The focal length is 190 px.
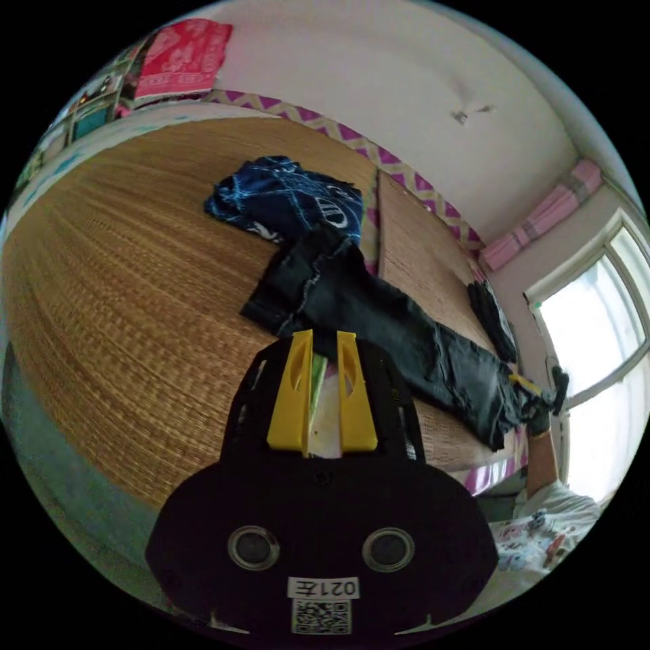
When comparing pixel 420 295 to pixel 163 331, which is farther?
pixel 420 295

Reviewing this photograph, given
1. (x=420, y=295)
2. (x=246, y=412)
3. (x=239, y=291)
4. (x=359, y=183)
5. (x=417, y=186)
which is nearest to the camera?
(x=246, y=412)

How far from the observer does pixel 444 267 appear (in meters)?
0.86

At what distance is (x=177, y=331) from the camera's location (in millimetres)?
194

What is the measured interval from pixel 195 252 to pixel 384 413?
335mm

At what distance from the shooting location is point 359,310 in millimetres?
357

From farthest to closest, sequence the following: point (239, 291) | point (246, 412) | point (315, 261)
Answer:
point (315, 261) → point (239, 291) → point (246, 412)

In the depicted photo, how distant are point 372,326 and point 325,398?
167 mm

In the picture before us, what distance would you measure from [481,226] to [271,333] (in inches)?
108.42

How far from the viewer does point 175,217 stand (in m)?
0.25

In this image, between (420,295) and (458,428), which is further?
(420,295)

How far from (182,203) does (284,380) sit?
43.8cm

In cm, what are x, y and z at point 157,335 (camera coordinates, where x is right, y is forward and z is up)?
(-21.0, 17.9, -0.4)

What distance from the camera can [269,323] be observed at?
0.25 metres

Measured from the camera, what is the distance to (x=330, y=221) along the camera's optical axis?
365 mm

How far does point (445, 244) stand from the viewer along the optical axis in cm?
117.4

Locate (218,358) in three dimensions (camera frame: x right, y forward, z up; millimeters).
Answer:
(-134, 209, -32)

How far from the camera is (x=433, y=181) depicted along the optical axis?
4.833ft

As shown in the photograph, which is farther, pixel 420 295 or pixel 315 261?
pixel 420 295

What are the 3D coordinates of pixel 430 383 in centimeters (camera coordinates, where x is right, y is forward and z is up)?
(23.8, 39.9, -12.0)

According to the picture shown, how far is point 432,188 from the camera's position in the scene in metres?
1.54

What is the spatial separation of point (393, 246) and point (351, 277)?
14.08 inches

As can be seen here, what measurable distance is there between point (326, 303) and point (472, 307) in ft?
3.07
